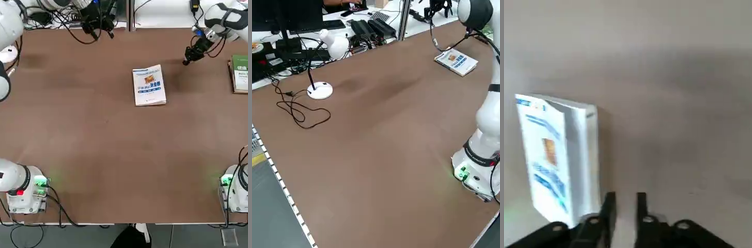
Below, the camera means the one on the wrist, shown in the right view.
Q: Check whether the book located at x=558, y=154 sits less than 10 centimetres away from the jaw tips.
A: no
